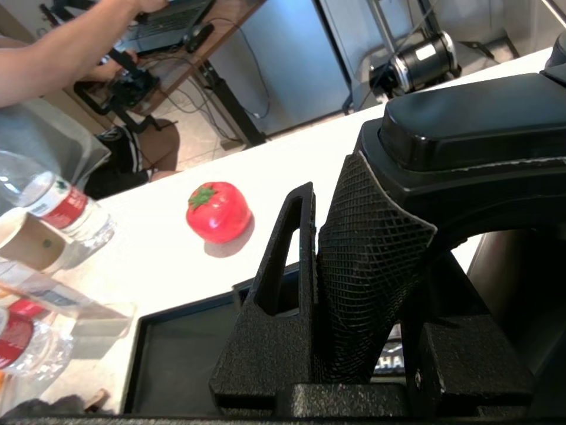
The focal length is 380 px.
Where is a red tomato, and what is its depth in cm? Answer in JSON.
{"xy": [217, 216], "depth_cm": 45.3}
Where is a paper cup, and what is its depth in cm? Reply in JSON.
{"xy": [19, 239], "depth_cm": 55.2}
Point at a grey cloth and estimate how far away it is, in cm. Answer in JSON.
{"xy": [29, 128], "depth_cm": 84.2}
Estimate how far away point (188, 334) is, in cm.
42.7
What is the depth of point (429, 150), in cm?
7.2
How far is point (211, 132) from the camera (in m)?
2.082
